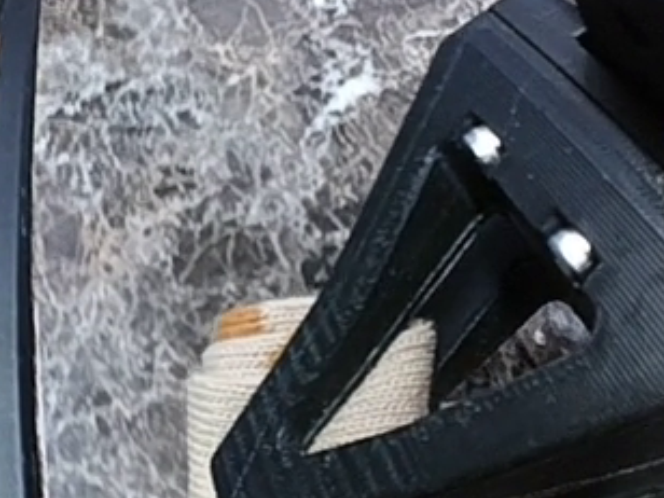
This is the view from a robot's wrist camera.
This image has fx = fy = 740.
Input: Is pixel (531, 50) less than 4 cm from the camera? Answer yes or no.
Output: No
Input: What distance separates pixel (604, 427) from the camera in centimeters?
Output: Approx. 7.2 cm
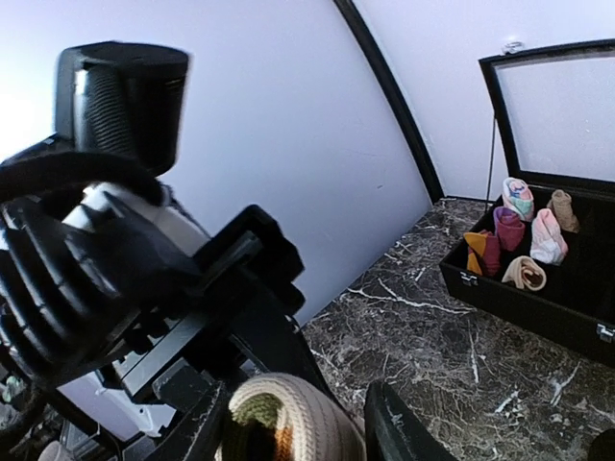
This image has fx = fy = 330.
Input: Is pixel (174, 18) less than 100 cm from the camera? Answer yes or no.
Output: Yes
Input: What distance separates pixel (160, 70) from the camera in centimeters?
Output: Approx. 12.7 cm
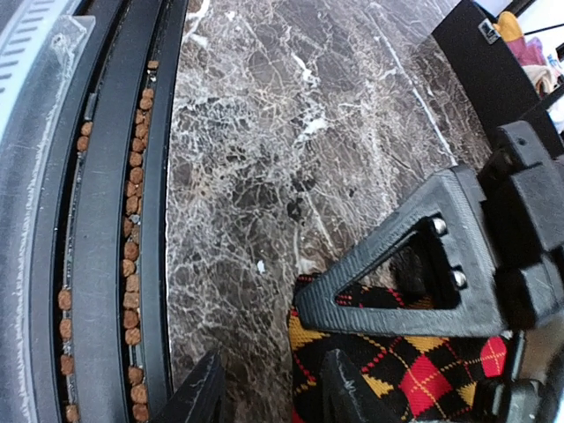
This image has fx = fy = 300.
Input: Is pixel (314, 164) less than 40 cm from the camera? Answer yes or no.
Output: Yes
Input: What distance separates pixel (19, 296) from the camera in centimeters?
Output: Approx. 8.8 cm
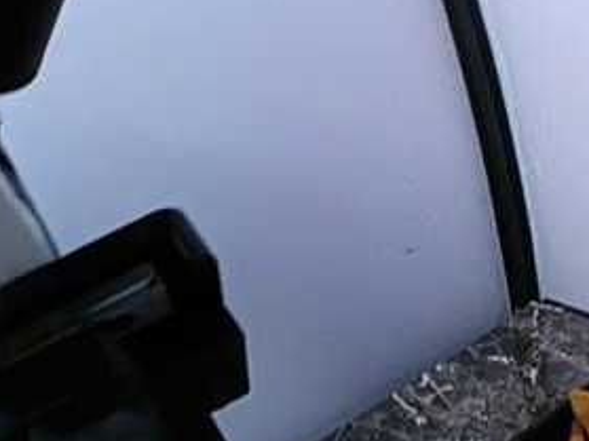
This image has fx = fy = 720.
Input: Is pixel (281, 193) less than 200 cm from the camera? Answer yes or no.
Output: Yes
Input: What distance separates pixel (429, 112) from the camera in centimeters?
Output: Approx. 80.1 cm
